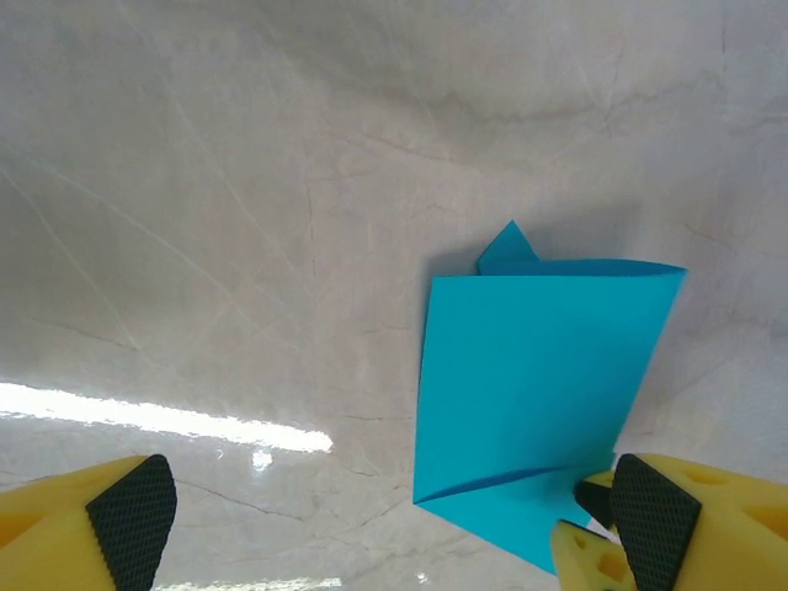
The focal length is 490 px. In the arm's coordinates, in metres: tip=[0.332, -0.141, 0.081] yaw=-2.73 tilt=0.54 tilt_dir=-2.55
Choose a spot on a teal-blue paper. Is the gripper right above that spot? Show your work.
Teal-blue paper: pixel (537, 351)
Spot straight below the gripper: (280, 351)
Offset right in the picture ≈ 0.093 m
Offset up in the picture ≈ -0.019 m
Picture right, in the arm's axes = (cos(yaw), sin(yaw)) = (cos(-2.73), sin(-2.73)) = (-0.916, -0.400)
Picture up, in the arm's axes = (-sin(yaw), cos(yaw)) = (0.400, -0.916)
Move = offset right × picture right + offset up × picture up = 0.093 × (-0.916, -0.400) + (-0.019) × (0.400, -0.916) = (-0.093, -0.020) m
New position = tip + move = (0.332, -0.141) + (-0.093, -0.020) = (0.239, -0.161) m
Length of the move = √((-0.093)² + (-0.020)²) = 0.095 m
Lined up (within 0.02 m)? 0.095 ≥ 0.02, so no
